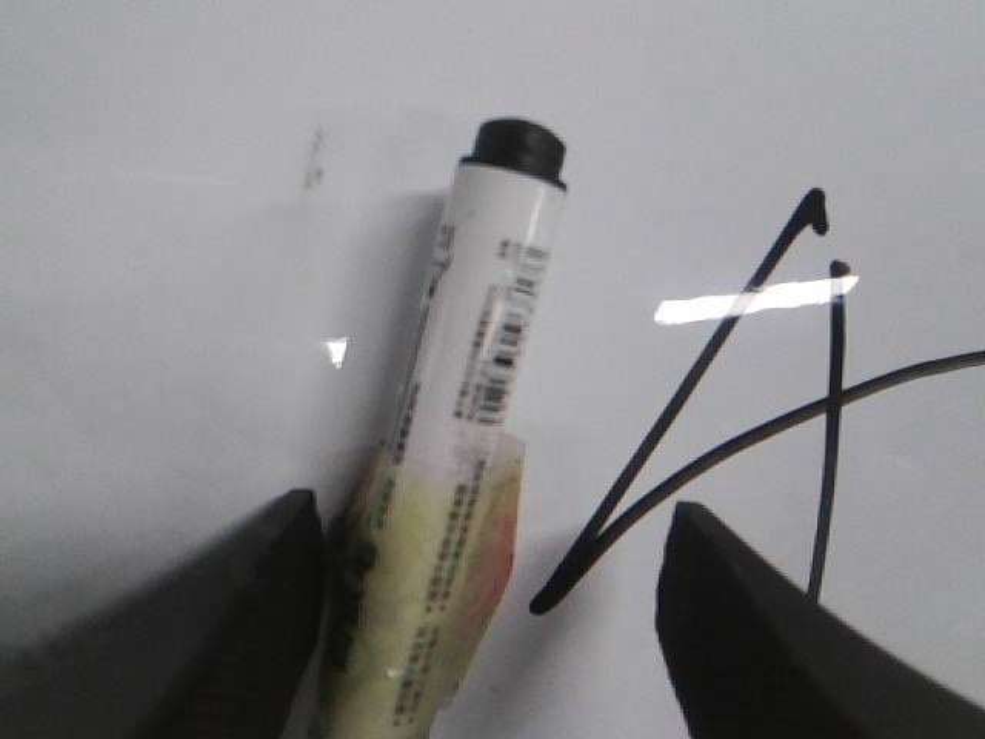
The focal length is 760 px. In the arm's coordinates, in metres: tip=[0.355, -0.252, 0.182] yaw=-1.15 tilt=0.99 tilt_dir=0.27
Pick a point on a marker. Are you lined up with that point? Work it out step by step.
Marker: pixel (496, 330)
Going straight down, the gripper lands at: (490, 555)
Offset right in the picture ~ -0.009 m
Offset up in the picture ~ 0.017 m
Picture right, in the arm's axes = (cos(yaw), sin(yaw)) = (cos(-1.15), sin(-1.15)) = (0.408, -0.913)
Picture up, in the arm's axes = (-sin(yaw), cos(yaw)) = (0.913, 0.408)
Move = offset right * picture right + offset up * picture up = -0.009 * (0.408, -0.913) + 0.017 * (0.913, 0.408) = (0.012, 0.015) m
New position = tip + move = (0.355, -0.252) + (0.012, 0.015) = (0.367, -0.237) m
Distance to move = sqrt(0.012**2 + 0.015**2) = 0.019 m
Lined up (within 0.02 m)? 0.019 < 0.02, so yes
